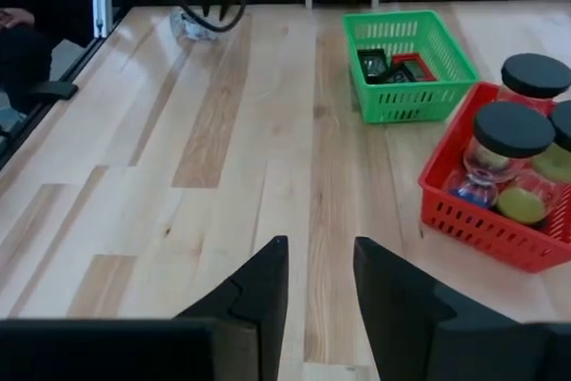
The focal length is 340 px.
1. Is the red basket @ column 529, row 249 on the left or right of the gripper as seen in the photo?
Right
2. In which direction and by how much should the end effector translate sideways to align with the green basket @ column 405, row 32? Answer in cm. No need to be exact.
13 cm to the right
3. if the hand moves 20 cm straight ahead, does it still fall short of the red basket @ column 529, row 249
(Y/N)
N
